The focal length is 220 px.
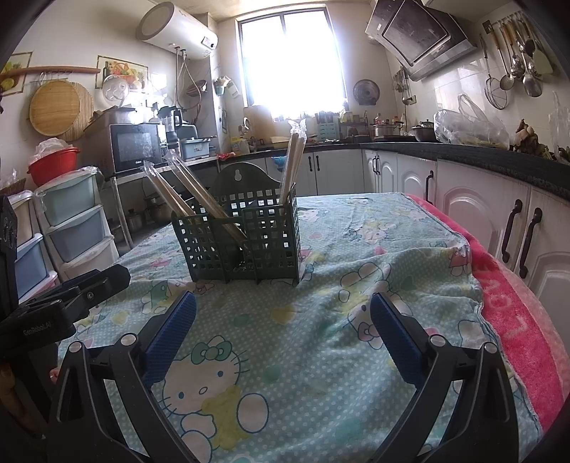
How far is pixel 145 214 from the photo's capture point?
4.017ft

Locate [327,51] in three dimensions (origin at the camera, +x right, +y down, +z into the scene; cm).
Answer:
(51.1, -209.2, 181.9)

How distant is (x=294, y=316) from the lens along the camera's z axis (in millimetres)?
229

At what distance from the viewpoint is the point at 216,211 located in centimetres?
27.7

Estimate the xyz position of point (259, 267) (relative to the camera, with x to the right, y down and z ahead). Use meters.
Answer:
(-0.033, 0.046, 0.303)

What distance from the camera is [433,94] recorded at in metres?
1.085

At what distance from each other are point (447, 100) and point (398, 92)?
2.996 ft

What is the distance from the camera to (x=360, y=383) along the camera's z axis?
139mm

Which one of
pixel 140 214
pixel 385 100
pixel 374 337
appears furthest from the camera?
pixel 385 100

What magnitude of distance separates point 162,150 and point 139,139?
211 millimetres

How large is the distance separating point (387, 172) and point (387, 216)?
2.513 feet

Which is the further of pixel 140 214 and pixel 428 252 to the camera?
pixel 140 214

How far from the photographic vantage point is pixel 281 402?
0.440ft

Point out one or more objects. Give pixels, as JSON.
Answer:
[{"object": "pink towel", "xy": [513, 313]}, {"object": "white cabinets", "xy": [488, 213]}]

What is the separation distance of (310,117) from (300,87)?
0.404 meters

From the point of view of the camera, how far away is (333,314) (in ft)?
0.731

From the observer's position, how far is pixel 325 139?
212.5 cm

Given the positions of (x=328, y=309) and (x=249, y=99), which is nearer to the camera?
(x=328, y=309)
